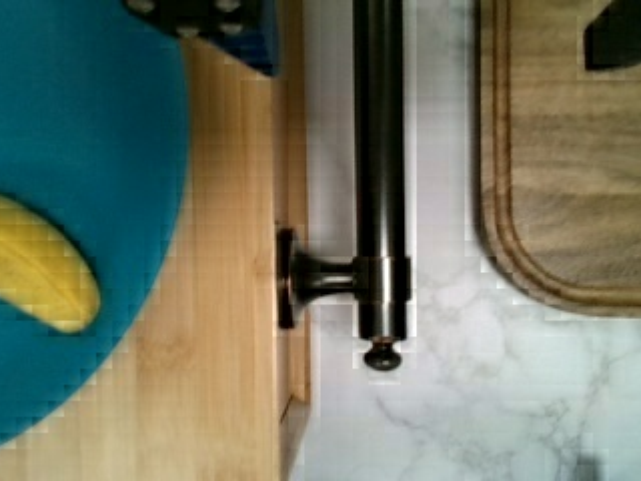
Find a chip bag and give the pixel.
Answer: I don't see the chip bag anywhere in the frame.
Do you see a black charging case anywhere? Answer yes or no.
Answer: No
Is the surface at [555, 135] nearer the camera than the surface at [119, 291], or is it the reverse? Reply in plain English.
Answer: Should be the surface at [119, 291].
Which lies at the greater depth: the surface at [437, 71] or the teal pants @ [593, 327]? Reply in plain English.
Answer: No teal pants in view, so I can't say.
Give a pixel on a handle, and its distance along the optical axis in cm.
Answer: [381, 171], 26 cm
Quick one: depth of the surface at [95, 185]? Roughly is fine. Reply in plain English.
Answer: The surface at [95, 185] sits about 22 cm away.
